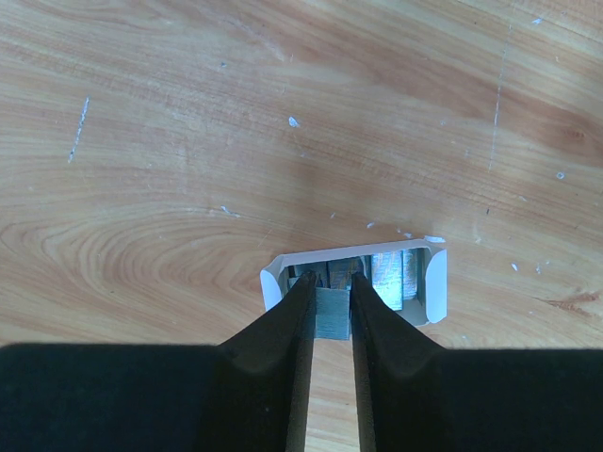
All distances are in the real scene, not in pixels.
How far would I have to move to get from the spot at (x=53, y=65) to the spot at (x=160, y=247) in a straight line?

68 mm

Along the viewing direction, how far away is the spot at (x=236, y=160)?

145 mm

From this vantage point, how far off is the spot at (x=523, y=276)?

163 mm

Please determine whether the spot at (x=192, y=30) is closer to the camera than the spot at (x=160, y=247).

yes

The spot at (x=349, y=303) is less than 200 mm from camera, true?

yes

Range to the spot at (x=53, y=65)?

134 mm

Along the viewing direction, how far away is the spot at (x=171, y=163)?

145 mm

